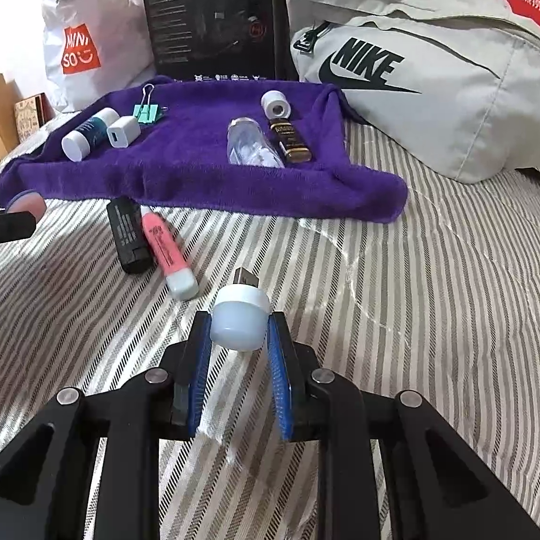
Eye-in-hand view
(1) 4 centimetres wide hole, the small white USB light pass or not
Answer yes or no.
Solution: yes
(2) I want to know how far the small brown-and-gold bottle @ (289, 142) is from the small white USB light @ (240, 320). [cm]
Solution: 19.5
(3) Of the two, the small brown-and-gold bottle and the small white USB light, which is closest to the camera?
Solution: small white USB light
